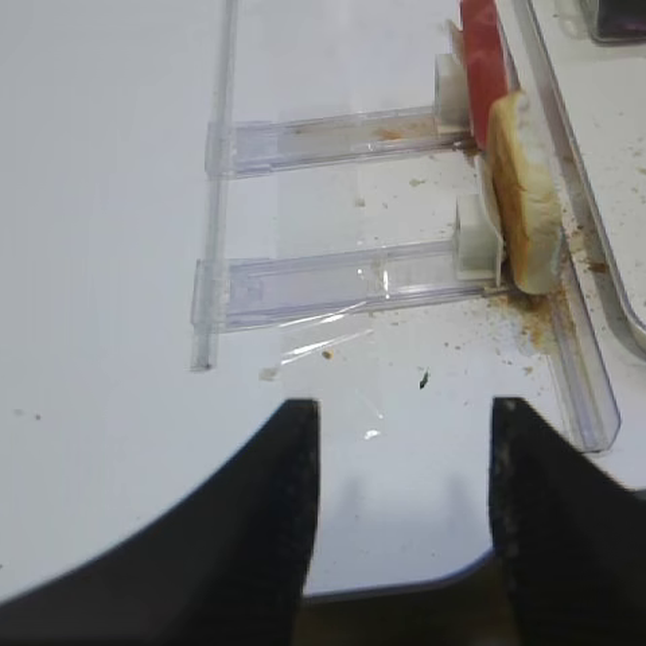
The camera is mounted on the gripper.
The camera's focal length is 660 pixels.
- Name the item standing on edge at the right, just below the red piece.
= a slice of bread or bun
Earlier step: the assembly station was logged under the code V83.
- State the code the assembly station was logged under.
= V83
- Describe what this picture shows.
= Two dark gripper fingers reach over a white, crumb-strewn surface with a clear plastic rail frame, where a piece of bread and a red item stand upright beside a tray on the right.
- What is the depth value of the point at pixel column 483, row 54? Answer in cm. Roughly is fine.
= 32
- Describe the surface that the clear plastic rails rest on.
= a white, glossy tabletop with crumbs
- For the fingers to point straight at the point at pixel column 483, row 54, how much horizontal and vertical travel is needed? Answer in cm. Roughly is fine. Count right and up as positive.
= [+4, +6]
